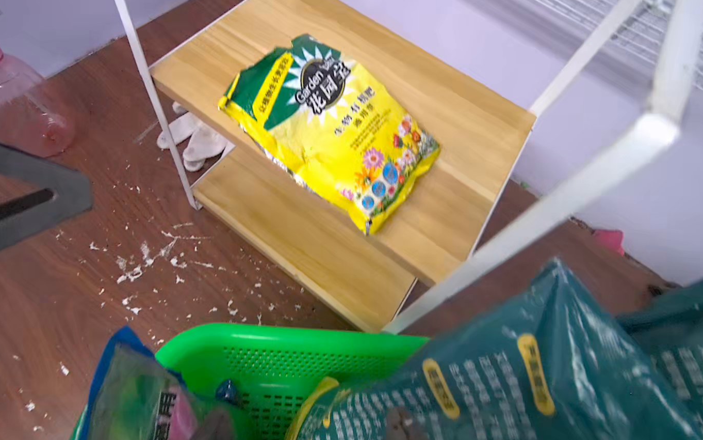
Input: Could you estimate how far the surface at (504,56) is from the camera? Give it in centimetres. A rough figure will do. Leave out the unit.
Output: 53
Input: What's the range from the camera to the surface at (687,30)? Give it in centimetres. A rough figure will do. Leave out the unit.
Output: 15
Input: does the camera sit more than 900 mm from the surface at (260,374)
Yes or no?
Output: No.
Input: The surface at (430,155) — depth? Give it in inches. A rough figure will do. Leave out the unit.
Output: 11
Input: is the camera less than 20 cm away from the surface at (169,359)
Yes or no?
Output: No.
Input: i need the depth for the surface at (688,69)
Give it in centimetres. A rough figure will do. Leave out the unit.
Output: 14
